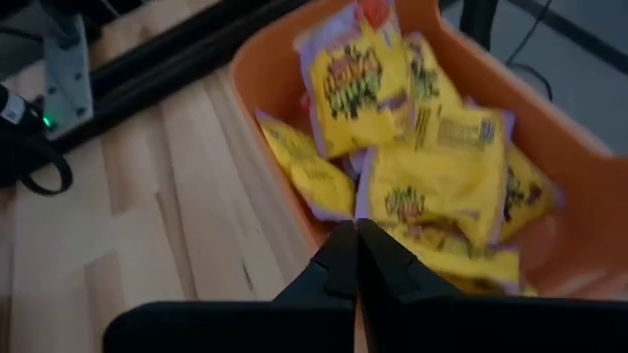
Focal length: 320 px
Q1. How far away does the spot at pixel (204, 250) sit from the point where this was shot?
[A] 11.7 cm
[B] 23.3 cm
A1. [B]

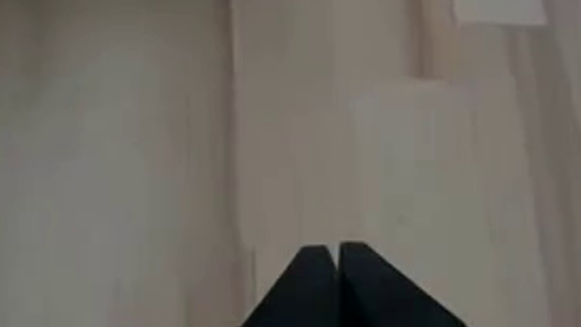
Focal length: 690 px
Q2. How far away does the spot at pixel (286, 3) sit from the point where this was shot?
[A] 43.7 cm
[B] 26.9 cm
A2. [B]

